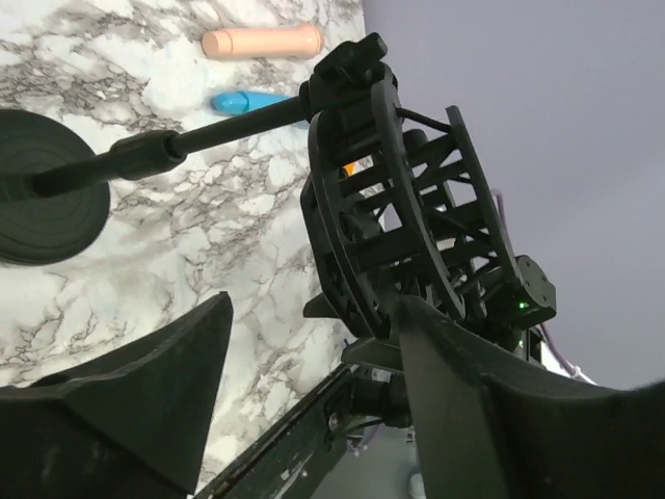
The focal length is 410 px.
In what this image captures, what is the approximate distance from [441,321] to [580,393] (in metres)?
0.05

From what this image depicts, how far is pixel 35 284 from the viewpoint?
0.971 ft

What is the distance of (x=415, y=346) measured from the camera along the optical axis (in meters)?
0.12

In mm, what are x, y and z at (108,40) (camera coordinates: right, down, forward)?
(-199, -188, 353)

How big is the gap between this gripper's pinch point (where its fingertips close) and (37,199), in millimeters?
255

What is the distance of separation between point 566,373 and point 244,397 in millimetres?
401

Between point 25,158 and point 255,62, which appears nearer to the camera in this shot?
point 25,158

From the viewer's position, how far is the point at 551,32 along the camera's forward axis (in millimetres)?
759

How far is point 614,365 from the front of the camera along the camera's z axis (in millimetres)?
808

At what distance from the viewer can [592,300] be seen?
0.81 meters

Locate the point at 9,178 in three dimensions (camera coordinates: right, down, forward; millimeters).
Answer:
(-220, -52, 272)

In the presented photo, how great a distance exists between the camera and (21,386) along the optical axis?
286 mm

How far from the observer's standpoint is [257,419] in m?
0.51

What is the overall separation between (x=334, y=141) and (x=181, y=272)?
28.8 cm

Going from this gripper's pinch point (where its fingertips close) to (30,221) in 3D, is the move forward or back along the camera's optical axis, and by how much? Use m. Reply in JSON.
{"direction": "forward", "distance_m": 0.134}

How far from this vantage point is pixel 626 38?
2.332 ft

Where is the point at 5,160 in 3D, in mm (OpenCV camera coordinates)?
(-222, -63, 271)

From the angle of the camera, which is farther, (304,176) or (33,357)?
(304,176)

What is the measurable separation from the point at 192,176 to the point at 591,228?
2.429 feet

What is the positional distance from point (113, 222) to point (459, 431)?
353 mm

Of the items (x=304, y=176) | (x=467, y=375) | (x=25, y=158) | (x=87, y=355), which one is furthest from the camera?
(x=304, y=176)

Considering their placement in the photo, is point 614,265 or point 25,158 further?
point 614,265

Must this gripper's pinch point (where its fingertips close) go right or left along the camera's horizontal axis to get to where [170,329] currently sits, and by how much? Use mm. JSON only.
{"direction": "left", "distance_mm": 38}

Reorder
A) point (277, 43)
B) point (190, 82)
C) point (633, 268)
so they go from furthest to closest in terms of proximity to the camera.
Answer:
point (633, 268) → point (277, 43) → point (190, 82)

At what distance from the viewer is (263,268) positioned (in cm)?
53.4

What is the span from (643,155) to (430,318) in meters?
0.83

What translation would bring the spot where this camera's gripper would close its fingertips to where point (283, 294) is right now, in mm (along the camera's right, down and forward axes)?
(-67, 38, 424)
